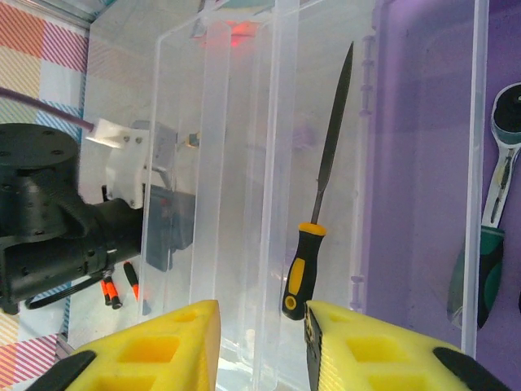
<question>Tell me how far the end effector's fingertips are from the green-handled ratchet at 488,236. Measure in mm.</question>
<answer>171 mm</answer>
<question>How far am I from the black-and-yellow-handled file at 305,265, measured at the fingertips, in mm?</question>
<answer>107 mm</answer>
